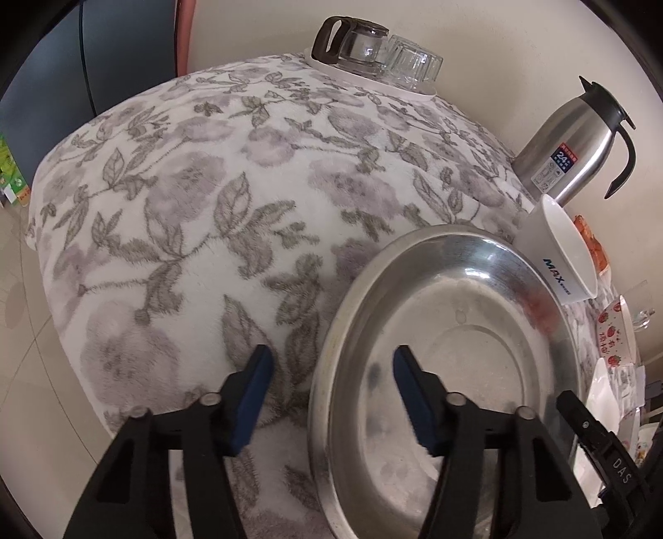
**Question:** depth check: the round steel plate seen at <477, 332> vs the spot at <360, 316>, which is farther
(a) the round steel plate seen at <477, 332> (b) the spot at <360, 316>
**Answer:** (a)

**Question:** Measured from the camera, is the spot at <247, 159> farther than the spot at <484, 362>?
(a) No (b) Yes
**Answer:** (b)

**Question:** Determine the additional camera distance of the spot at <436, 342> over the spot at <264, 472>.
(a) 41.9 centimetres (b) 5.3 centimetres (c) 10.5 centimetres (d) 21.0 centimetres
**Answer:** (b)

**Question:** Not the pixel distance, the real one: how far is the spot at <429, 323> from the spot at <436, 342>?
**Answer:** 1.3 centimetres.

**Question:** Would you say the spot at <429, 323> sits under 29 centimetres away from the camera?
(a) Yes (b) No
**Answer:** (a)

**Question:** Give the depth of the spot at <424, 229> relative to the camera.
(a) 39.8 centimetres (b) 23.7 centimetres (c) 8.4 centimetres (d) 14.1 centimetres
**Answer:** (d)

